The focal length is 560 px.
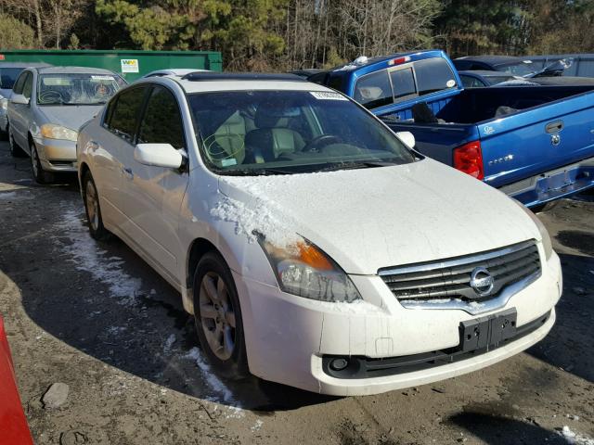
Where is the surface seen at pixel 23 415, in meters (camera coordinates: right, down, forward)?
(-0.92, 0.65, 1.88)

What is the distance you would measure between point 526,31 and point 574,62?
17.5 metres

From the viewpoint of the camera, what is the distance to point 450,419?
9.34 ft

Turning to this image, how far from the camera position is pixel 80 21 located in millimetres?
27969

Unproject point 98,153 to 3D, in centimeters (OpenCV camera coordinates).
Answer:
(-177, -62, 497)

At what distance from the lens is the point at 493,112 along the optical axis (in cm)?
681

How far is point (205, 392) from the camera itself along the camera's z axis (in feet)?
10.0

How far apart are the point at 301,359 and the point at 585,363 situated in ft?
6.31

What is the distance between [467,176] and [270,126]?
4.37 ft

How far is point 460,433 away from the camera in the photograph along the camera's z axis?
2.74m

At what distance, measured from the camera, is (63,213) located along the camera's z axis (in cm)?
661

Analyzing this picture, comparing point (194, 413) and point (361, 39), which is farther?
point (361, 39)

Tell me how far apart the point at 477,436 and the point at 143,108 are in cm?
327

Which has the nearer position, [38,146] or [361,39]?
[38,146]

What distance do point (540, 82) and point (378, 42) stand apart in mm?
17751

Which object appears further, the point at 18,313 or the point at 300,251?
the point at 18,313

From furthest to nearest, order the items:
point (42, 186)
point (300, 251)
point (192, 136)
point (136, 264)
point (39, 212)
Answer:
1. point (42, 186)
2. point (39, 212)
3. point (136, 264)
4. point (192, 136)
5. point (300, 251)

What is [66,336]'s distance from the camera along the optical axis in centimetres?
367

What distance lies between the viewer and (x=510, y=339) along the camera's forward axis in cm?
284

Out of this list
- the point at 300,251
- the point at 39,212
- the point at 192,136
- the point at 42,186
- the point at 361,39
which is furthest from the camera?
the point at 361,39

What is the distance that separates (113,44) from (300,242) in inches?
1084

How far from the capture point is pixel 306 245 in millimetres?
2615

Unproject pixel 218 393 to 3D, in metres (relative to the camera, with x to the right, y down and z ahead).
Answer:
(-0.43, 0.93, 3.04)
